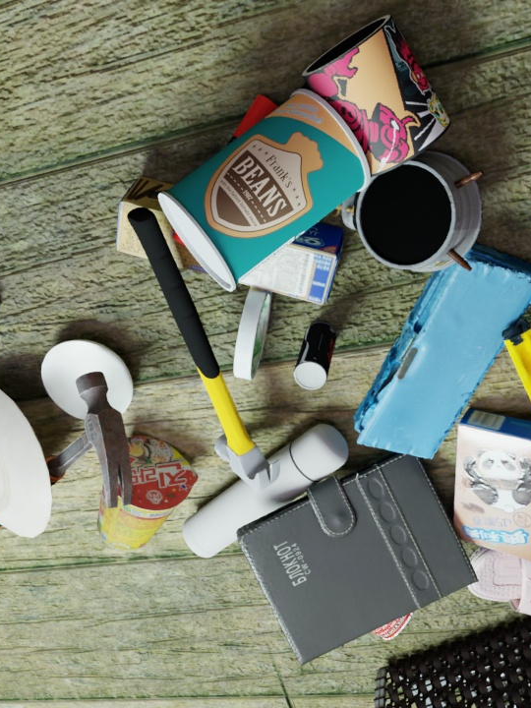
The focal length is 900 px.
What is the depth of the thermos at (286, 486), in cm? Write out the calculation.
Opposite edges: (187, 545), (342, 436)
Physical size parallel to the image plane ≈ 20.9 cm
Apparent size = √((342 − 187)² + (545 − 436)²) = 189 px
Depth = focal length × physical size / apparent size = 900 × 20.9 / 189 = 99.5 cm
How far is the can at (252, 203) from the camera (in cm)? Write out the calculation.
Opposite edges: (189, 251), (349, 126)
Physical size parallel to the image plane ≈ 16.8 cm
Apparent size = √((349 − 189)² + (251 − 126)²) = 203 px
Depth = focal length × physical size / apparent size = 900 × 16.8 / 203 = 74.5 cm
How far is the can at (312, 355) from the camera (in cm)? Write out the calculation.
Opposite edges: (322, 321), (307, 390)
Physical size parallel to the image plane ≈ 6.8 cm
Apparent size = √((322 − 307)² + (390 − 321)²) = 71 px
Depth = focal length × physical size / apparent size = 900 × 6.8 / 71 = 86.2 cm
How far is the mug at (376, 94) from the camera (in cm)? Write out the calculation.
Opposite edges: (340, 41), (415, 156)
Physical size parallel to the image plane ≈ 11.3 cm
Apparent size = √((415 − 340)² + (156 − 41)²) = 137 px
Depth = focal length × physical size / apparent size = 900 × 11.3 / 137 = 74.2 cm
